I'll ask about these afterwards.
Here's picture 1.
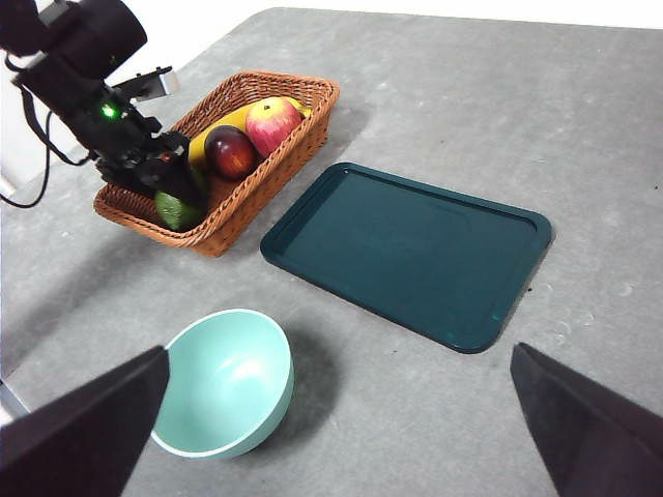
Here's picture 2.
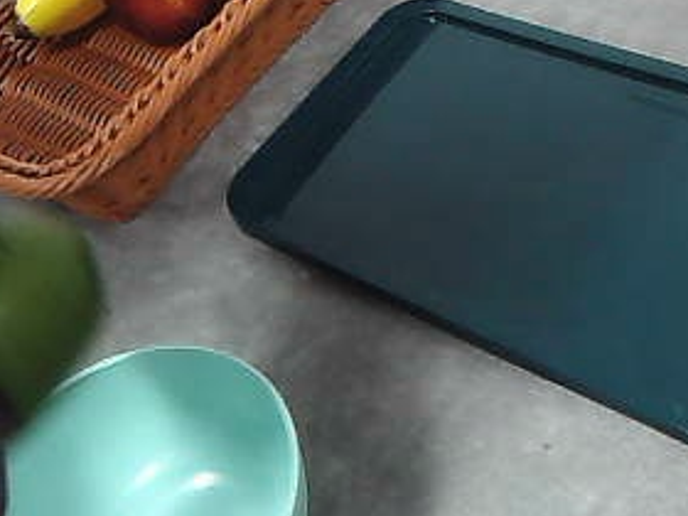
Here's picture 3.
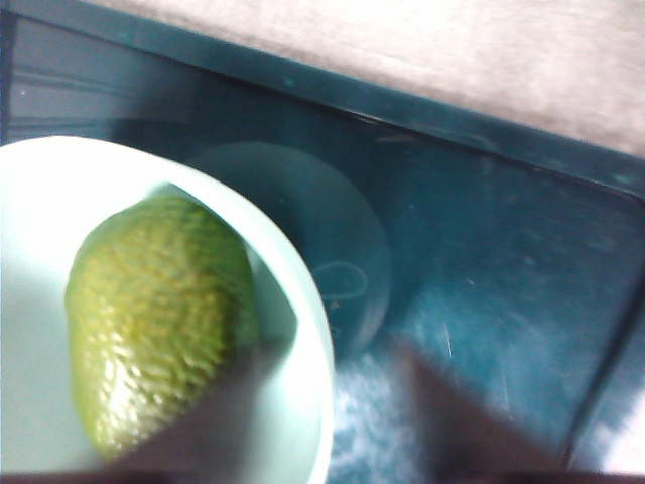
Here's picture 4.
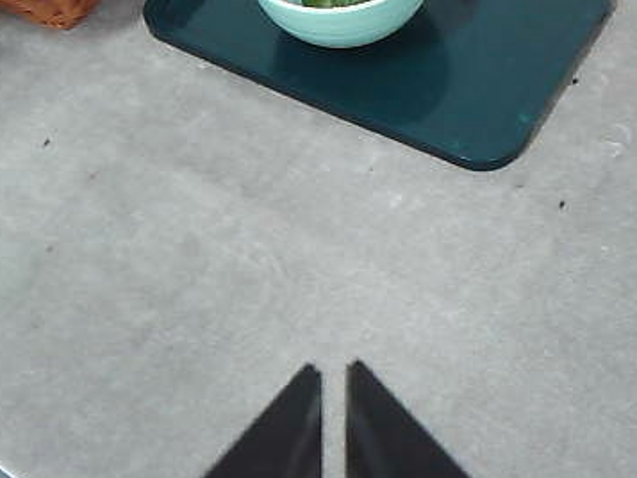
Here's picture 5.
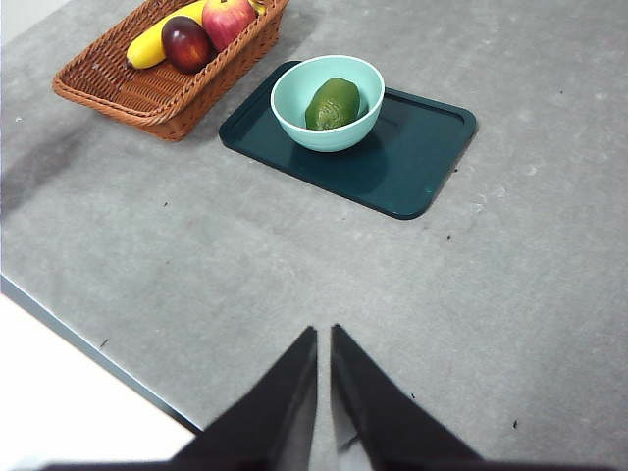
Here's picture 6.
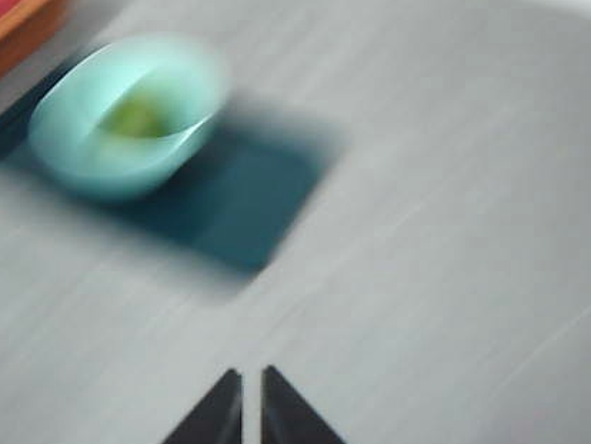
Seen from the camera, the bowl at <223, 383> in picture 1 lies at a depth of 16.1 inches.
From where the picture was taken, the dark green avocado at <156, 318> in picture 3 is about 4.3 inches away.
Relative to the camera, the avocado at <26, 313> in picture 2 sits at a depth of 11.8 inches.
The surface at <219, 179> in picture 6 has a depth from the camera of 20.1 inches.
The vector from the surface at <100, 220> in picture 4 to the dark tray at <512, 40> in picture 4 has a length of 10.3 inches.
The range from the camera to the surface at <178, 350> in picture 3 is 4.3 inches.
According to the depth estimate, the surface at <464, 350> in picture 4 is 15.0 inches from the camera.
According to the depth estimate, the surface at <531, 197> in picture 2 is 18.4 inches from the camera.
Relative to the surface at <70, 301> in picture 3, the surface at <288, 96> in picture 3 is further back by 0.9 inches.
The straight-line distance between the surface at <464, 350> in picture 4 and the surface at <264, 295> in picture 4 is 4.1 inches.
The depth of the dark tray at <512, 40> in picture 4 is 18.5 inches.
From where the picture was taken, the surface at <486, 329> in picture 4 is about 15.2 inches away.
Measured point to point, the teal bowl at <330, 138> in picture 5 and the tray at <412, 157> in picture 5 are 3.7 inches apart.
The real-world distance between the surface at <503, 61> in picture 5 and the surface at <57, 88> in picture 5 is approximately 21.1 inches.
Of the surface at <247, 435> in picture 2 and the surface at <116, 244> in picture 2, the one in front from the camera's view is the surface at <247, 435> in picture 2.
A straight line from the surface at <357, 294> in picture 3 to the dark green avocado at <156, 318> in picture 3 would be 2.5 inches long.
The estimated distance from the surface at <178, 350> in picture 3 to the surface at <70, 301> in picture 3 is 1.3 inches.
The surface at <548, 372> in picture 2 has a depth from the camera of 16.1 inches.
